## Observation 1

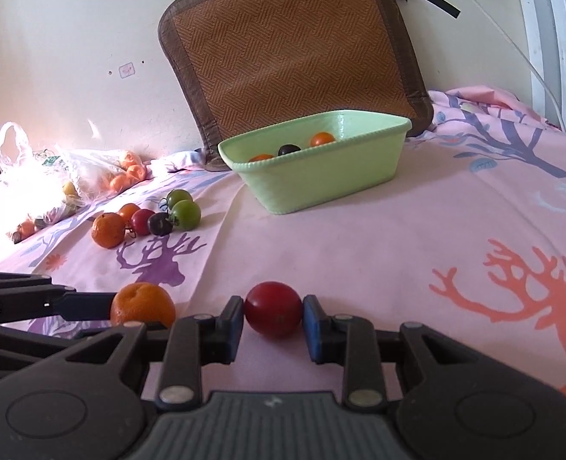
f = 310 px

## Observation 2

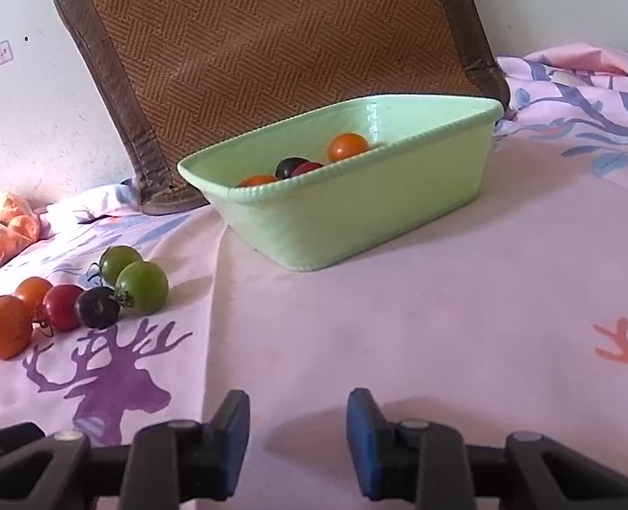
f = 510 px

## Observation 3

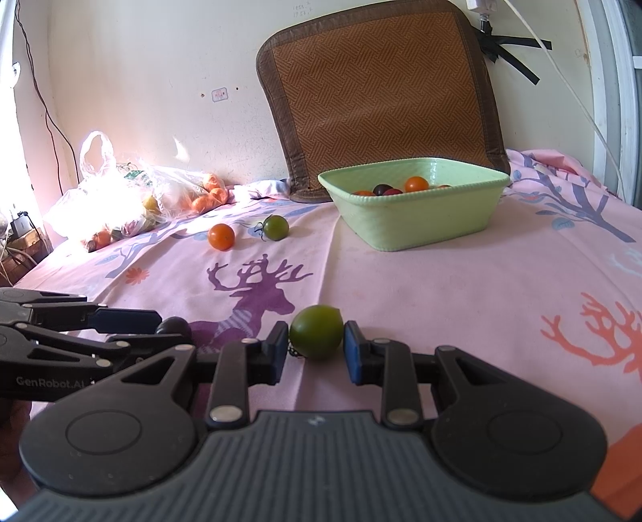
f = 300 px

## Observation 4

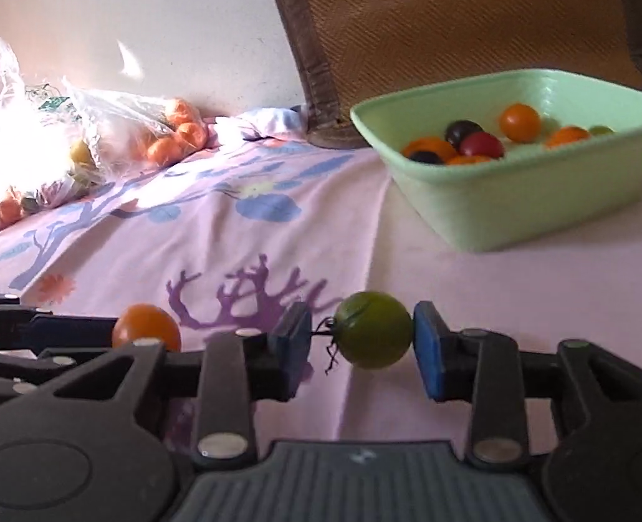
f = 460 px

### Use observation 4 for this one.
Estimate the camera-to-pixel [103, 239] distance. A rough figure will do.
Roughly 0.34 m from the viewpoint.

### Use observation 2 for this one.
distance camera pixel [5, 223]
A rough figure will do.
0.50 m from the camera.

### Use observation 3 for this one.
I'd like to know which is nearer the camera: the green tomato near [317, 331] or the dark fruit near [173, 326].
The green tomato is the nearer one.

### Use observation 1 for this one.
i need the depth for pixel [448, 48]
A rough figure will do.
It's 0.42 m away.

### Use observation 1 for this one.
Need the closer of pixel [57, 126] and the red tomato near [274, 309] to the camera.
The red tomato near [274, 309] is closer.

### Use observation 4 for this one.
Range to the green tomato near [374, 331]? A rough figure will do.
Around 0.14 m.

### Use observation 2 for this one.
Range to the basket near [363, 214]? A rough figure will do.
0.25 m from the camera.

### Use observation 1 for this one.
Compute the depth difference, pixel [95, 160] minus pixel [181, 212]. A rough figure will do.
Pixel [95, 160] is farther by 0.22 m.

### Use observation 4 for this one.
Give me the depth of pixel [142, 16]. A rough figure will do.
That's 0.48 m.

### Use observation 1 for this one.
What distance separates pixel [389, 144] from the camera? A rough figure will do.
Depth: 0.25 m.

